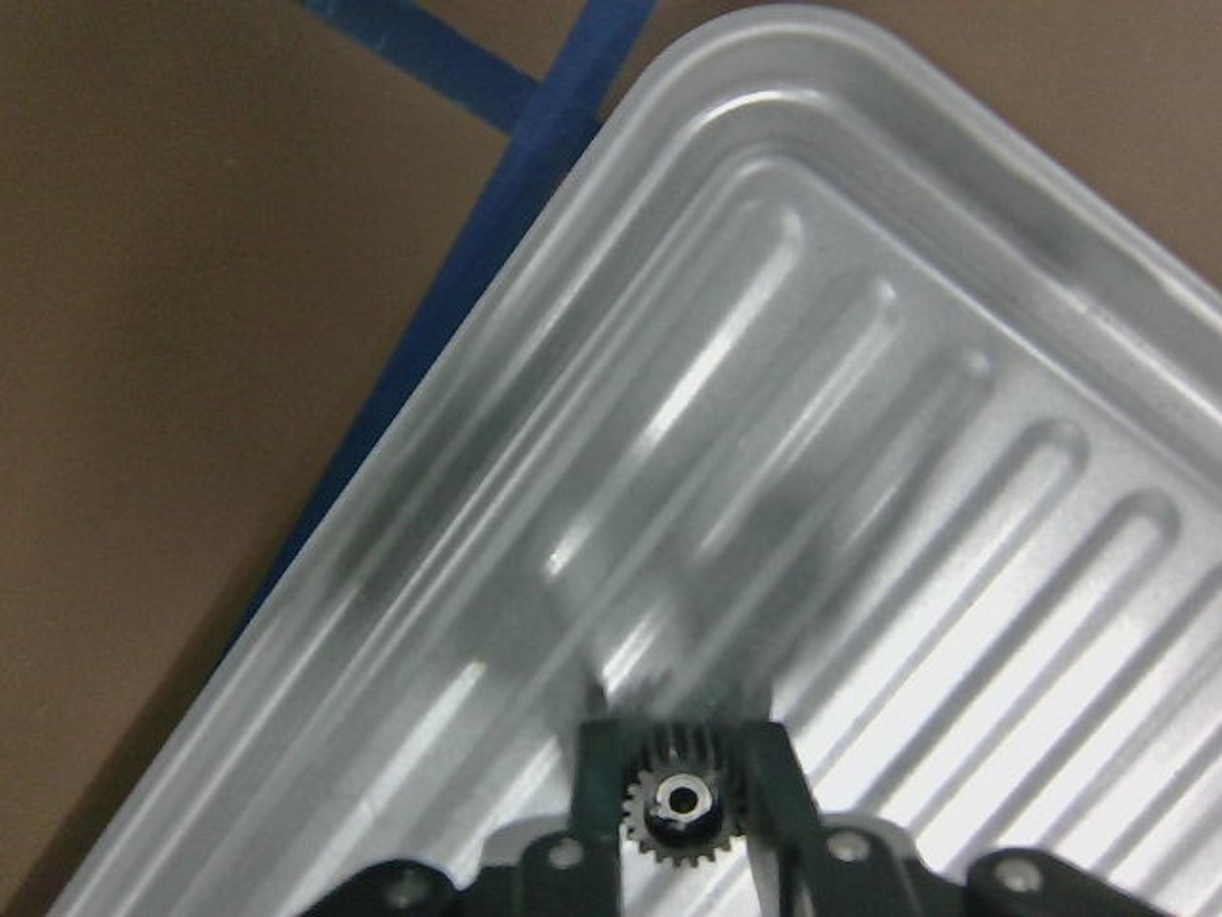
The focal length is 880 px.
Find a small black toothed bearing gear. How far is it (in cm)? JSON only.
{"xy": [684, 797], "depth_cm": 15.0}
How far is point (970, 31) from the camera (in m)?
0.142
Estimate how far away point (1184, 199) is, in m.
0.144
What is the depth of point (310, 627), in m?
0.150
